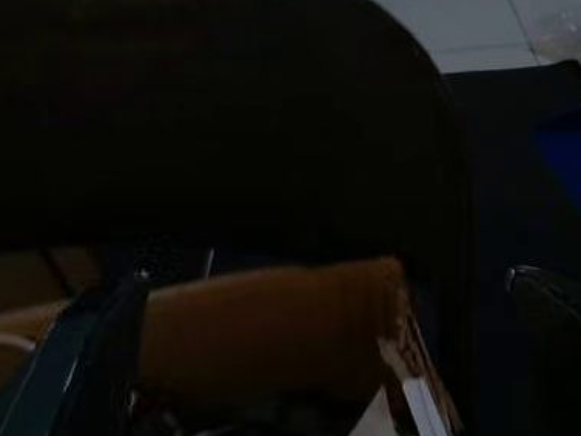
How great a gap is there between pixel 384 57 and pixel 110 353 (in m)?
0.285

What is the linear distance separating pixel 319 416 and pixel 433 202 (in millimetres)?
153

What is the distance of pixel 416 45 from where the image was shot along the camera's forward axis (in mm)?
338

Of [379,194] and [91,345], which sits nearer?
[91,345]

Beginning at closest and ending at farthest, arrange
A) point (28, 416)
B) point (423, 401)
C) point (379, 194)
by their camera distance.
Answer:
point (28, 416), point (423, 401), point (379, 194)

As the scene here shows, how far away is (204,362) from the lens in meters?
0.394

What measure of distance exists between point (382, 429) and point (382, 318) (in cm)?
6.2

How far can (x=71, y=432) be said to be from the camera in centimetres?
7.2

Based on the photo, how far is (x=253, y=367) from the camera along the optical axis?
39.8 centimetres

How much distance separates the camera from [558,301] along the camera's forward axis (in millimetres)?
92

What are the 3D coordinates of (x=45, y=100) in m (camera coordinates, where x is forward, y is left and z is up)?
(0.378, 0.148, 0.071)

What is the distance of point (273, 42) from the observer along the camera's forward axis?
0.345 m

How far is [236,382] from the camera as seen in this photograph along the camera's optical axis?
0.406m

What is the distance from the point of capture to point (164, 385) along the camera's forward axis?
40.7 centimetres

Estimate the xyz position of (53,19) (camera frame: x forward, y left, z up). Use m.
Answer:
(0.363, 0.138, 0.116)

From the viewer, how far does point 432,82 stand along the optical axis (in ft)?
1.114

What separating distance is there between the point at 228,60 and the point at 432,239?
0.501 feet

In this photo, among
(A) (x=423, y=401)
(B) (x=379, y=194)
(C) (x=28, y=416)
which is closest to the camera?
(C) (x=28, y=416)

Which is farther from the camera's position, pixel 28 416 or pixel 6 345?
pixel 6 345

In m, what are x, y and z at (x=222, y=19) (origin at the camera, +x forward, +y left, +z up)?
(0.345, 0.037, 0.110)

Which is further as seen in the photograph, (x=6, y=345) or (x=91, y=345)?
(x=6, y=345)

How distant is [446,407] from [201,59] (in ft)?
0.735
